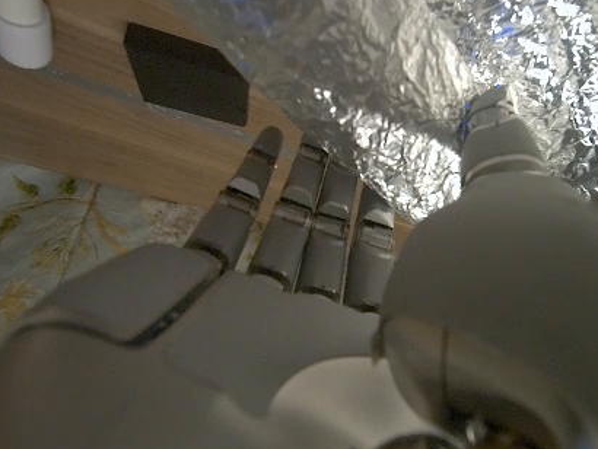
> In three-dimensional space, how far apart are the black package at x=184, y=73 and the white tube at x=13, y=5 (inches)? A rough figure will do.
4 in.
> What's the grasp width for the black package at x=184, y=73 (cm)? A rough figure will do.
6 cm.
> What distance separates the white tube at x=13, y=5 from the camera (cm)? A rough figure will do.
21 cm.
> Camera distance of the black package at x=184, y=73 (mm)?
265 mm.
